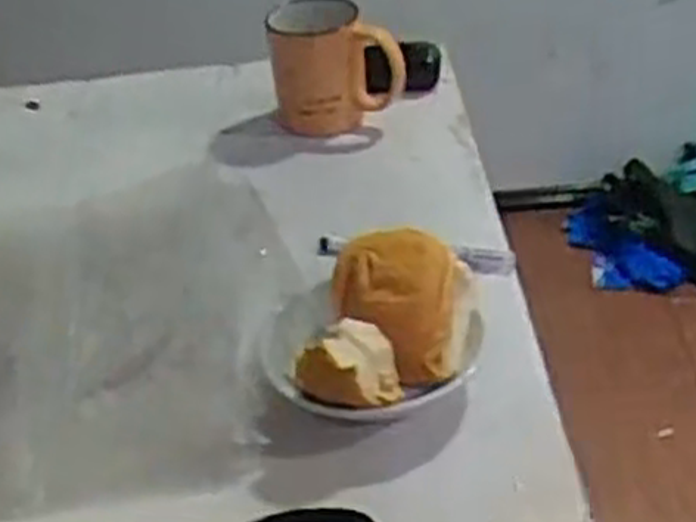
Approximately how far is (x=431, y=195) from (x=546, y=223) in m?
1.185

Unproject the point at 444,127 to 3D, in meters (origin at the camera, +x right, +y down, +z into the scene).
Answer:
(0.077, -0.107, 0.890)

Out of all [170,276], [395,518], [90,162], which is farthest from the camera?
[90,162]

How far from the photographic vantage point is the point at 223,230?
79.0 centimetres

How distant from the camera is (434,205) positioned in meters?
0.898

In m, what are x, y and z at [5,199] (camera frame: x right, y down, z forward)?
(-0.322, -0.058, 1.007)

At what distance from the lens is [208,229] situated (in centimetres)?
78.2

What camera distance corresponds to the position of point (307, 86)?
2.866 ft

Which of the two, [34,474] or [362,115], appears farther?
[362,115]

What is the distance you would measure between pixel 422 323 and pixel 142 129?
0.432 metres

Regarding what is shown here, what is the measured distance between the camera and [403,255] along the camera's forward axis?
63.4 cm

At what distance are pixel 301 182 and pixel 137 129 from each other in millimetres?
188

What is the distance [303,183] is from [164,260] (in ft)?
0.517

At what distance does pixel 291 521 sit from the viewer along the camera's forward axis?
0.572 metres

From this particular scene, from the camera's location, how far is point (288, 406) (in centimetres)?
62.5

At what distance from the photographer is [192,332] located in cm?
68.6

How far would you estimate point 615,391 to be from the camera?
1761mm

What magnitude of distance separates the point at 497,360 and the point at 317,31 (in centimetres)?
34.1

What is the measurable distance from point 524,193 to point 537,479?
146.6cm

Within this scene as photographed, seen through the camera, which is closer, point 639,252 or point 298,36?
point 298,36

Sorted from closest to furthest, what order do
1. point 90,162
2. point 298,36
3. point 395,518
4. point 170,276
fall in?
point 395,518
point 170,276
point 298,36
point 90,162

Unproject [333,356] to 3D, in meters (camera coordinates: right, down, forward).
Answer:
(-0.008, 0.052, 0.596)

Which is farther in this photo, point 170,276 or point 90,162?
point 90,162
